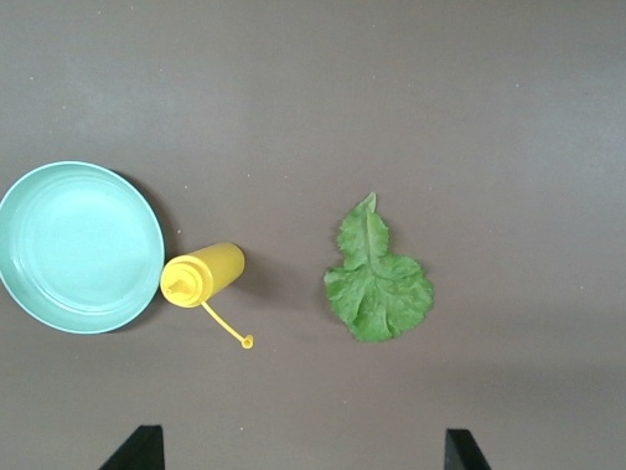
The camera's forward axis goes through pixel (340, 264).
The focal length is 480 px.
Determine where the yellow squeeze bottle lies with respect to the gripper's fingertips, reporting x, y, z in inches with camera axes x right, y down, z forward.
[-4.6, -2.0, 10.0]
Determine the vector, in inches, from the camera's origin to the green lettuce leaf, with components along x right, y down, z forward.
[1.8, 1.3, 22.1]
